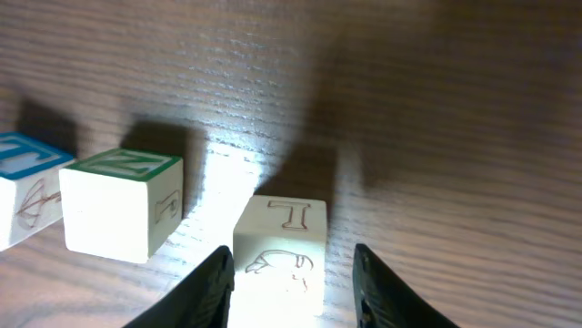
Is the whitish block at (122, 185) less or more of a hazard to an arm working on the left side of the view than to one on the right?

more

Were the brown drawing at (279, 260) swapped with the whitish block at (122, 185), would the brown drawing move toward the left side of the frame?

yes

